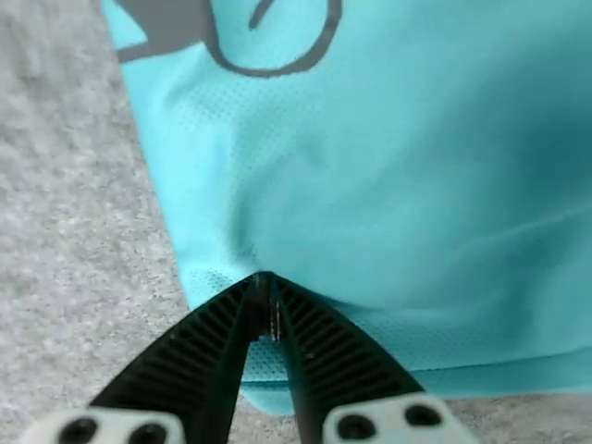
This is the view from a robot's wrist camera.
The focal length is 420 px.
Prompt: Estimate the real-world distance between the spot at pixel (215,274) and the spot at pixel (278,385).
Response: 41 mm

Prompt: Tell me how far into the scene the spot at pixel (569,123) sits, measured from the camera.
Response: 102 mm

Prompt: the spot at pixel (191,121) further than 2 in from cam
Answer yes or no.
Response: yes

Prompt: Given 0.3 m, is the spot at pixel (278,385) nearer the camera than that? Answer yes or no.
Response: yes

